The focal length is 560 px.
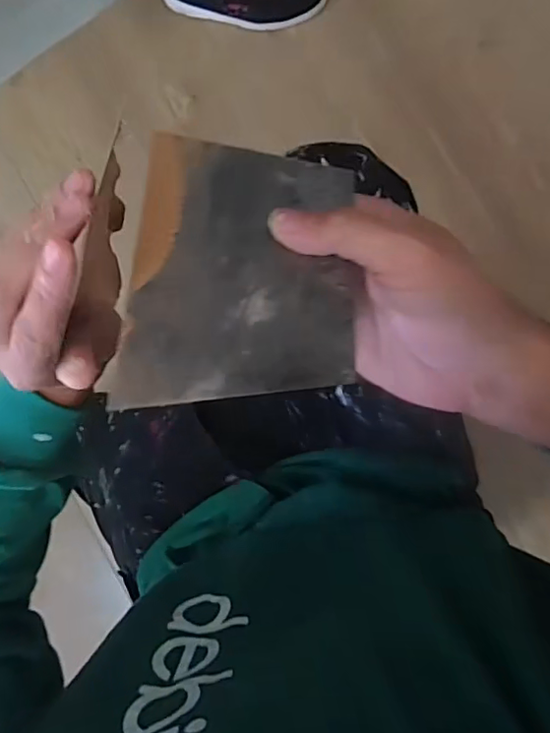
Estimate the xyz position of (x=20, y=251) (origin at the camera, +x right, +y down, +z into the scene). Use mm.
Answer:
(-106, -48, 229)

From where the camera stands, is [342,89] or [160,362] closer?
[160,362]

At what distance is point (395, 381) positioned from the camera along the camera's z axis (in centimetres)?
28.0

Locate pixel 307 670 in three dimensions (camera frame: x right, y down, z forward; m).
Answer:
(0.019, 0.184, 0.345)

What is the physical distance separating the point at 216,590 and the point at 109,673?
0.128 meters

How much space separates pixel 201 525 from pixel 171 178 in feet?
1.497

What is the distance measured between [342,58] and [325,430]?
2.159 ft

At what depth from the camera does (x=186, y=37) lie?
91.9 centimetres

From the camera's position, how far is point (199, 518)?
0.636m

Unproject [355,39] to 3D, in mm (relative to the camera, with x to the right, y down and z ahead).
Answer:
(129, -524, 906)

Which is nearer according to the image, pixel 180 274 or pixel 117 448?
pixel 180 274

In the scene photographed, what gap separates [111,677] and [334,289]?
1.057 feet

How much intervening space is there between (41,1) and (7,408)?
3.139 feet

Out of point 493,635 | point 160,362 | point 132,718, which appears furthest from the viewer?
point 132,718

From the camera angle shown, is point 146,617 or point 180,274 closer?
point 180,274

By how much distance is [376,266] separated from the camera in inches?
9.59

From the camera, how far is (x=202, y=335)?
0.237 metres

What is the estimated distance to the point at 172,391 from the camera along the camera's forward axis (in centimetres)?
22.9

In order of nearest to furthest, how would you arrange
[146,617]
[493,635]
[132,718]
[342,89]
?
[493,635], [132,718], [146,617], [342,89]

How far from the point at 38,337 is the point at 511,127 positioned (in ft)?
2.994

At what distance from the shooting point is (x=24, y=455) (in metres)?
0.355

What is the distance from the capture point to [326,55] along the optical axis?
907 mm

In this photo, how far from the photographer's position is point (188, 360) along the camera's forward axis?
23.3 cm
